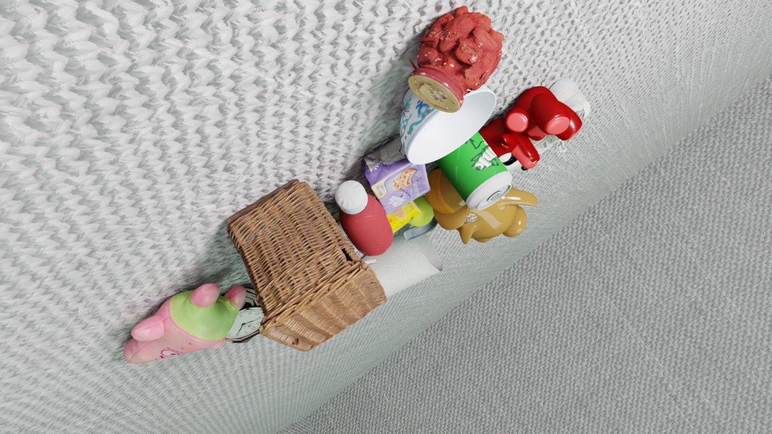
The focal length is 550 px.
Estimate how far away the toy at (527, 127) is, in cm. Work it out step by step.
Opposite edges: (495, 153), (578, 90)
True span across the line of sight ~ 19.1 cm
Span in pixels = sqrt((578 - 495)**2 + (153 - 90)**2) = 104 px
Distance from the camera = focal length * true span / span in pixels = 550 * 19.1 / 104 = 101.0 cm
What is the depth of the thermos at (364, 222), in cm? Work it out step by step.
Opposite edges: (344, 181), (381, 254)
True span across the line of sight ~ 12.9 cm
Span in pixels = sqrt((381 - 344)**2 + (254 - 181)**2) = 82 px
Distance from the camera = focal length * true span / span in pixels = 550 * 12.9 / 82 = 86.5 cm
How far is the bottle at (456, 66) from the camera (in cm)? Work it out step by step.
Opposite edges: (487, 16), (423, 101)
True span across the line of sight ~ 12.7 cm
Span in pixels = sqrt((487 - 423)**2 + (101 - 16)**2) = 106 px
Distance from the camera = focal length * true span / span in pixels = 550 * 12.7 / 106 = 65.9 cm
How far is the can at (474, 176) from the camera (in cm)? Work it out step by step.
Opposite edges: (458, 147), (497, 201)
True span across the line of sight ~ 11.1 cm
Span in pixels = sqrt((497 - 458)**2 + (201 - 147)**2) = 67 px
Distance from the camera = focal length * true span / span in pixels = 550 * 11.1 / 67 = 91.1 cm
